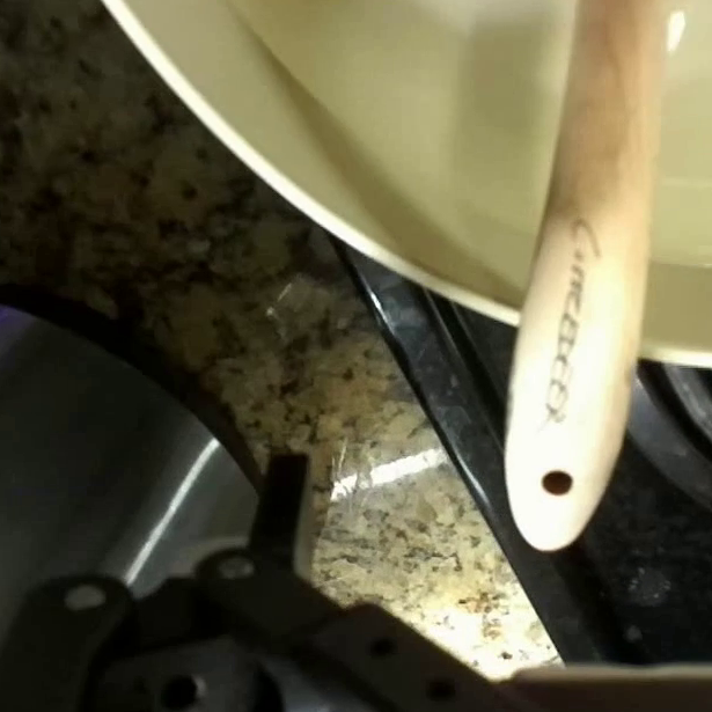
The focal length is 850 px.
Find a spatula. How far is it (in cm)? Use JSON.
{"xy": [579, 334], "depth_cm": 14.9}
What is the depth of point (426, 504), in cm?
35.0
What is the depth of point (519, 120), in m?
0.19
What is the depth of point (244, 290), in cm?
31.0
